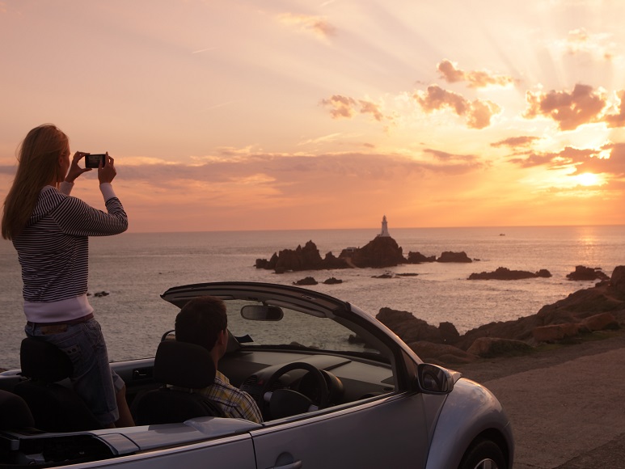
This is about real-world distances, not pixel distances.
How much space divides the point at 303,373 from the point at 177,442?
1.43m

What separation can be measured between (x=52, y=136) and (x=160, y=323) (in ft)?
169

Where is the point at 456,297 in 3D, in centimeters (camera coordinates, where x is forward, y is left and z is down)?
(6638, -1514, 668)

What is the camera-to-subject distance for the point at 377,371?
3.93 metres

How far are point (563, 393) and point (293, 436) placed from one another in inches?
269

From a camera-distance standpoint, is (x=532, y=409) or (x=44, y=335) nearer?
(x=44, y=335)

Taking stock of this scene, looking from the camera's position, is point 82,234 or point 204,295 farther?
point 204,295

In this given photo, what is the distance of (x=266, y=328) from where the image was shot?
4.09m

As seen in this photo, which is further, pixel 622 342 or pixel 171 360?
pixel 622 342

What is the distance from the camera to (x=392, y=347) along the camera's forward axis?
11.1ft

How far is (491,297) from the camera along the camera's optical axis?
67357 mm

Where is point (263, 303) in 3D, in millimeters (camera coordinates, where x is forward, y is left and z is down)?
(3634, 281, 396)

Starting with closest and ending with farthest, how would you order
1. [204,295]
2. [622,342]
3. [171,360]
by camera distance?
[171,360]
[204,295]
[622,342]

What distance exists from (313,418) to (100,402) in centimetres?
103

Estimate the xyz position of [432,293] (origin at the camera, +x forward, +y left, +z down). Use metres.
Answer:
(72.29, -13.70, 6.72)

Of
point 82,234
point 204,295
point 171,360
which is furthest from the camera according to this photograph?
point 204,295

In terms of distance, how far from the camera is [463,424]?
370cm

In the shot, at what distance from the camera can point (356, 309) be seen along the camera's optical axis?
127 inches

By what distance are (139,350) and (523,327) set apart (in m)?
22.1

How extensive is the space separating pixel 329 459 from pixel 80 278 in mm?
1522

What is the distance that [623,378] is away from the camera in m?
9.37

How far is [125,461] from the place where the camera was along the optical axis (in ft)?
6.86

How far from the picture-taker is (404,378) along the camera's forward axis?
135 inches
